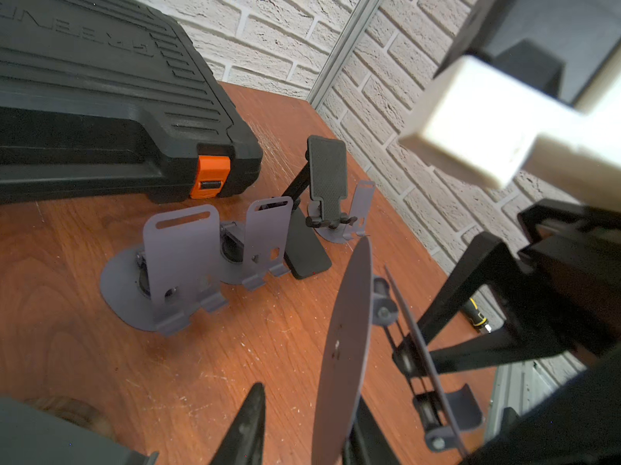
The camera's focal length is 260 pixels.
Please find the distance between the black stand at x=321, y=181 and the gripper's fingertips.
The gap is 23.3 cm.
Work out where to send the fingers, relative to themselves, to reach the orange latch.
Move 10.0 cm to the left, 1.8 cm up and 21.9 cm forward.
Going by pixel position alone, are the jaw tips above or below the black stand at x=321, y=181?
In the frame, the jaw tips are below the black stand at x=321, y=181.
